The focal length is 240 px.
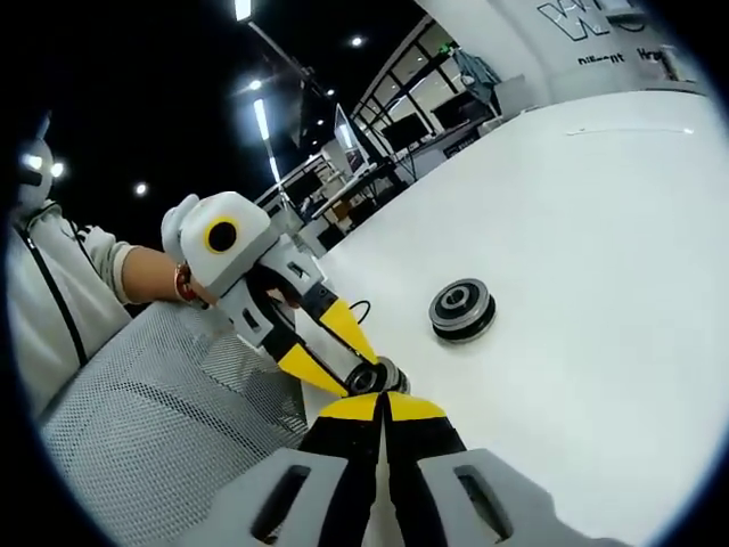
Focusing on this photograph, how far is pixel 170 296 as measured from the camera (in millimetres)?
226

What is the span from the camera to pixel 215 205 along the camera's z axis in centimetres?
13.7

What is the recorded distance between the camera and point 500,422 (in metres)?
0.085

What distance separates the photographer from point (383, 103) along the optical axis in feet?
13.073

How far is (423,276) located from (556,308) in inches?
5.44

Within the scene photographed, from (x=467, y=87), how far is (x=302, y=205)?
3.139 meters

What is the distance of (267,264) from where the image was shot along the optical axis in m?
0.178

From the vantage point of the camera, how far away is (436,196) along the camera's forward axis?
42.6cm

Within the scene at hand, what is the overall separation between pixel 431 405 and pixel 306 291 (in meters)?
0.110

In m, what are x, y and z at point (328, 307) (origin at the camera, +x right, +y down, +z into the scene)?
(-0.030, 0.017, 0.154)

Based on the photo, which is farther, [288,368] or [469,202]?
[469,202]

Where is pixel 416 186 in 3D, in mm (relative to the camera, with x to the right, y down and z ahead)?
(116, -265, 639)

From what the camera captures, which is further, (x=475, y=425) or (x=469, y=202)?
(x=469, y=202)

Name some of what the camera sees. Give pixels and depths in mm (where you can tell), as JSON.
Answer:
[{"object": "black rubber ring", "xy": [466, 329]}, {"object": "held wheel", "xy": [376, 376], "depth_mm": 134}]

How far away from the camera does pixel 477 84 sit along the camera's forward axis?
157.5 cm

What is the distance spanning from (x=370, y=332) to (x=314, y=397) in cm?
7.7

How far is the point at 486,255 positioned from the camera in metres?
0.191

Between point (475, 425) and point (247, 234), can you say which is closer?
point (475, 425)
